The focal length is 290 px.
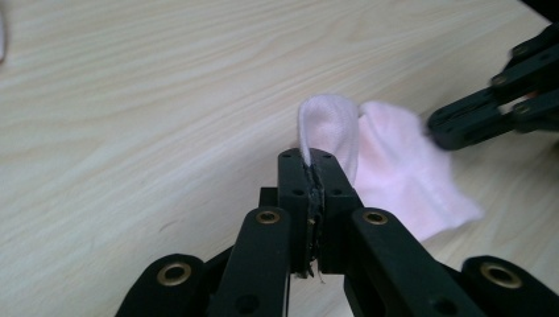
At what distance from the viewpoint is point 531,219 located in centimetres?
19.1

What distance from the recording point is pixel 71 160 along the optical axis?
5.62 inches

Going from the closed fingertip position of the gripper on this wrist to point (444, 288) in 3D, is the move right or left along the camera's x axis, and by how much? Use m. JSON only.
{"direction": "right", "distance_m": 0.019}

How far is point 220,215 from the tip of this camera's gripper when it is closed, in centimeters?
5.6

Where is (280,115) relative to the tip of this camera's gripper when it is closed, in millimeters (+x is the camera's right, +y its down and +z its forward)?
(-9, -36, 73)

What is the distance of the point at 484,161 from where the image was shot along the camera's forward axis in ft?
0.683

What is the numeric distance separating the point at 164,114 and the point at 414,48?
0.227 meters

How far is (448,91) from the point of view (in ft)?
0.791

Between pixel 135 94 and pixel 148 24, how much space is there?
0.065 metres

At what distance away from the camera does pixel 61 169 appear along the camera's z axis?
139 millimetres

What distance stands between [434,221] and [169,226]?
0.480ft

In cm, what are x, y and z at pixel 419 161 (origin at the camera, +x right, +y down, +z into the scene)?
(9.2, 0.2, 18.8)

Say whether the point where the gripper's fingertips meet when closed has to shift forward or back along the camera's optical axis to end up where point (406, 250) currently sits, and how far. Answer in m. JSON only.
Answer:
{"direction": "back", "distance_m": 0.054}

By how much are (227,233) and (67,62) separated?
0.141m

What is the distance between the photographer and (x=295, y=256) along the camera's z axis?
0.080 meters

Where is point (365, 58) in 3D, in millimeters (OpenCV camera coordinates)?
(72, -83, 237)

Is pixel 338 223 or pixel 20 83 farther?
pixel 20 83

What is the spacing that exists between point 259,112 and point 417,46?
179mm

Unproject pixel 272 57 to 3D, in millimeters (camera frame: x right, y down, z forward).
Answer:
(-6, -75, 212)

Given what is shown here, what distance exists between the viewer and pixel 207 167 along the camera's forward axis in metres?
0.158

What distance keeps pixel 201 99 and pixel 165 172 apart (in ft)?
0.176

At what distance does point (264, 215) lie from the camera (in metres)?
0.074

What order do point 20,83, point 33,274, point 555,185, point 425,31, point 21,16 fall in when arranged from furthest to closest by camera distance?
point 425,31, point 555,185, point 21,16, point 20,83, point 33,274

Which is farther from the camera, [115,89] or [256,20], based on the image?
[256,20]

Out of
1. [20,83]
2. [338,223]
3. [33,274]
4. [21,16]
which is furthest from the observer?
[21,16]

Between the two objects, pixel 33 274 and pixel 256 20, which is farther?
pixel 256 20

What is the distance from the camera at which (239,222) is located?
0.146 m
